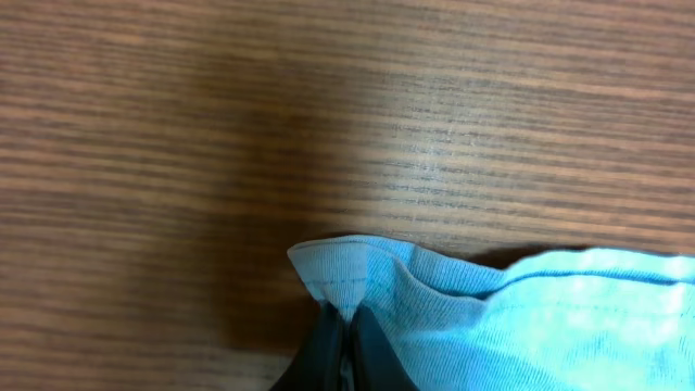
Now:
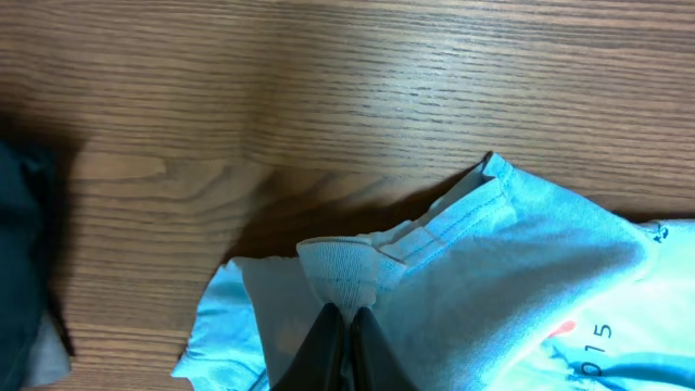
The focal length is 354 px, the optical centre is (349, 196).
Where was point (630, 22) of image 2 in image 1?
out of view
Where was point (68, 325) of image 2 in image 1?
out of view
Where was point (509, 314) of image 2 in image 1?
out of view
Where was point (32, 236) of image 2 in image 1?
out of view
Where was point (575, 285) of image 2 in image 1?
out of view
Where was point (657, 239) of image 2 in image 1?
out of view
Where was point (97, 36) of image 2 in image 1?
out of view
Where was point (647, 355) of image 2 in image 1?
out of view
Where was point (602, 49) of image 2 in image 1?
out of view
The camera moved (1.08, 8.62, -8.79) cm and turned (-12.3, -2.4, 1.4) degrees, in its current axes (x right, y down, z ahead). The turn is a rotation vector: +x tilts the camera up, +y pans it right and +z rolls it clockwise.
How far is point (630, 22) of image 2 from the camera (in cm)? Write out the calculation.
Match in image 1: out of view, so can't triangulate
Depth by eye ≈ 18.5 cm
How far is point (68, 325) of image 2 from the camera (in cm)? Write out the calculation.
Match in image 1: out of view, so can't triangulate
Depth by eye ≈ 24.4 cm
